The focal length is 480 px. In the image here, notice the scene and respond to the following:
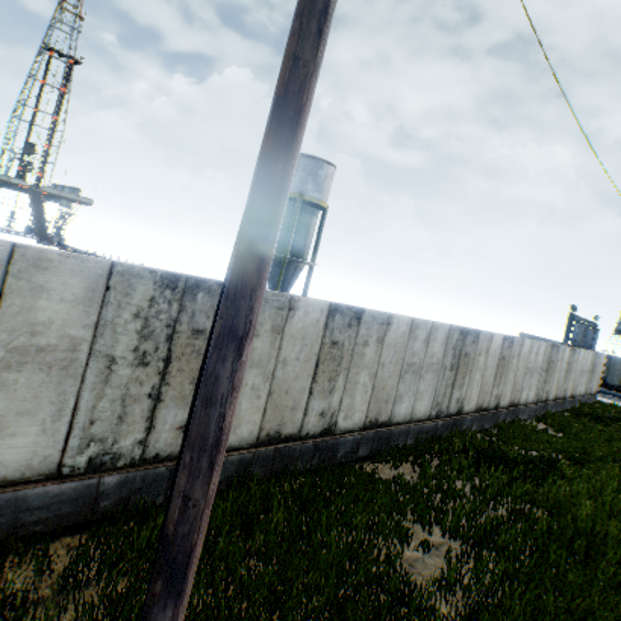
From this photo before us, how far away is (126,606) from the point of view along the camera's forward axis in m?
5.71

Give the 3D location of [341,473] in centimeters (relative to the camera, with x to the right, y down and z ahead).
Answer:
(67, 350, 1120)

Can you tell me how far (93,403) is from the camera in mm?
6791

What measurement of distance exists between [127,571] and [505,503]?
9.18 meters

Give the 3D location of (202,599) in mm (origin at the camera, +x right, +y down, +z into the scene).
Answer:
(-1248, 3254, 5996)

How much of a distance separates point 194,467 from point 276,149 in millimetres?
1673

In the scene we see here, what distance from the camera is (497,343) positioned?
18.4 metres

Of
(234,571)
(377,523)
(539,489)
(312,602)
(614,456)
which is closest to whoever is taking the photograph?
(312,602)

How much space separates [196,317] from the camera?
304 inches

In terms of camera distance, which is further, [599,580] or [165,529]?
[599,580]

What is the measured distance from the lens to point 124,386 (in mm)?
7096

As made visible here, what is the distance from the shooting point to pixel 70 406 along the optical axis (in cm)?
656

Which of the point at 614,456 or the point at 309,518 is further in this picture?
the point at 614,456

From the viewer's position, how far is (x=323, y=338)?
1033cm

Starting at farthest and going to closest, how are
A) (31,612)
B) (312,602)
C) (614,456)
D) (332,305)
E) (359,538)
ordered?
(614,456), (332,305), (359,538), (312,602), (31,612)

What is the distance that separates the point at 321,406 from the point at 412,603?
4.40m

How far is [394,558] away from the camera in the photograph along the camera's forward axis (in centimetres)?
822

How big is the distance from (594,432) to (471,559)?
17378 mm

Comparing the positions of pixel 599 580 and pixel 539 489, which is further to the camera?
pixel 539 489

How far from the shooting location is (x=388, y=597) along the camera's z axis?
7.30m

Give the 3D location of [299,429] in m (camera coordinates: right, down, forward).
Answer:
(-0.25, 2.40, 10.43)

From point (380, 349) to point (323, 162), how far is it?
2533cm

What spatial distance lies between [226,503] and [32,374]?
4.04 m
